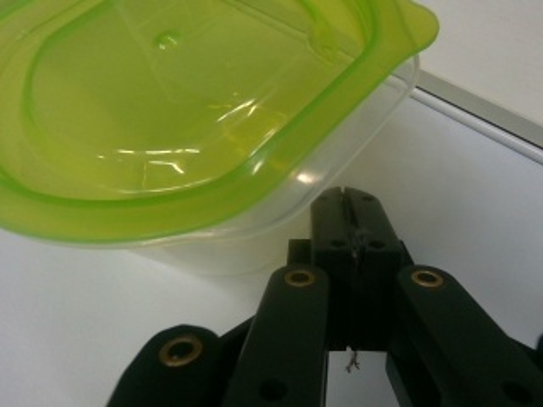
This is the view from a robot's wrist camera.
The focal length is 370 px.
Between the spot at pixel [319, 209] and the spot at pixel [265, 311], how far is it? Use centimetres. Tell me briefly. -> roughly 3.7 centimeters
Checking: how far is the spot at pixel [265, 311] from my camera right now? Use centimetres. Tell me briefly. -> 6.5 centimeters, roughly.
the depth at the spot at pixel [372, 143]? Use centimetres. Tell me briefly. -> Close to 13.9 centimeters.
